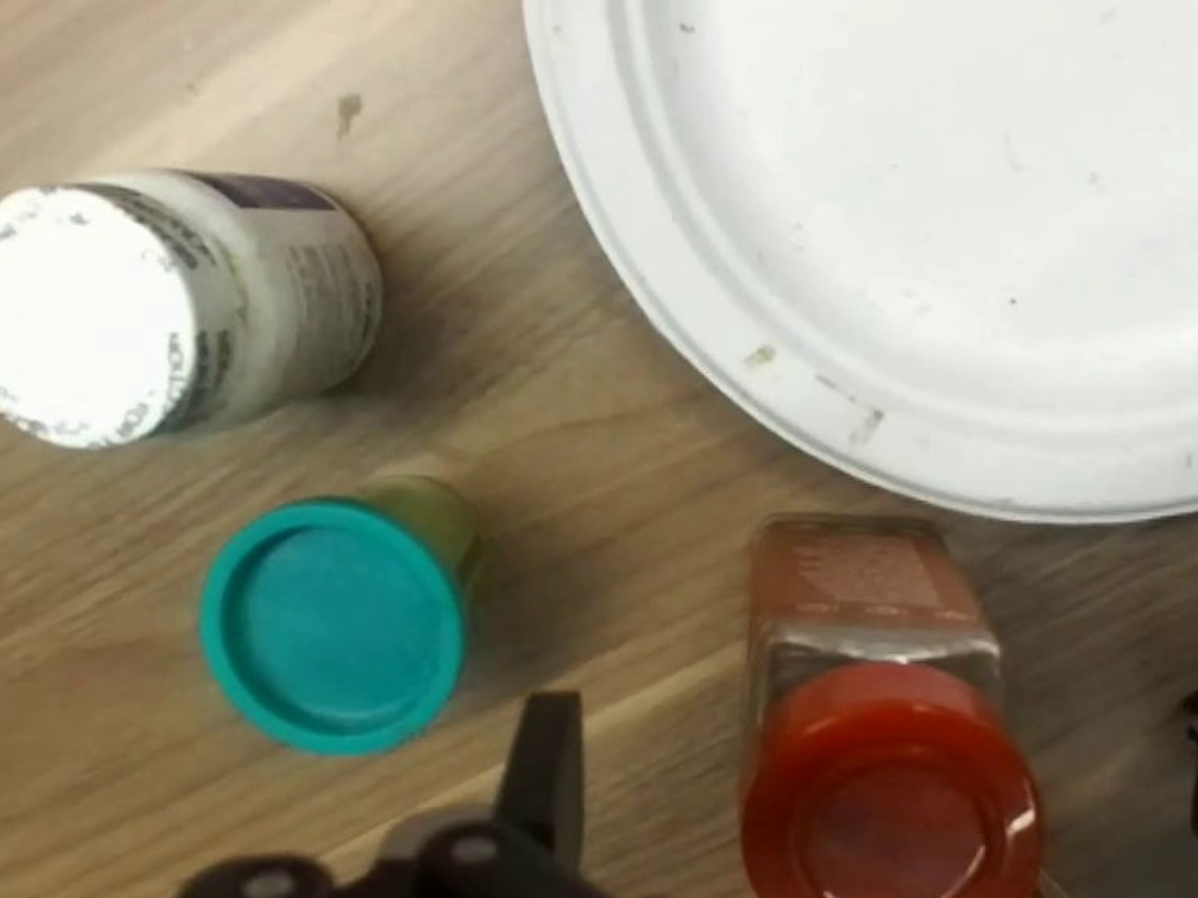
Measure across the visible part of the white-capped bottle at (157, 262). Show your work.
Real size: about 4.1 cm
Opposite edges: (143, 172), (184, 428)
Apparent size = sqrt((184 - 143)^2 + (428 - 172)^2) = 259 px
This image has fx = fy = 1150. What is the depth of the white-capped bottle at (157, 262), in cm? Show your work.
Depth = focal length * real size / apparent size = 1150 * 4.1 / 259 = 18.2 cm
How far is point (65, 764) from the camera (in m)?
0.294
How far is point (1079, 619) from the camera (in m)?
0.264
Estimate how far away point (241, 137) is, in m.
0.245
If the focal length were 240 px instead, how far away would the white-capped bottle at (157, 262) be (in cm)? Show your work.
Depth = focal length * real size / apparent size = 240 * 4.1 / 259 = 3.8 cm
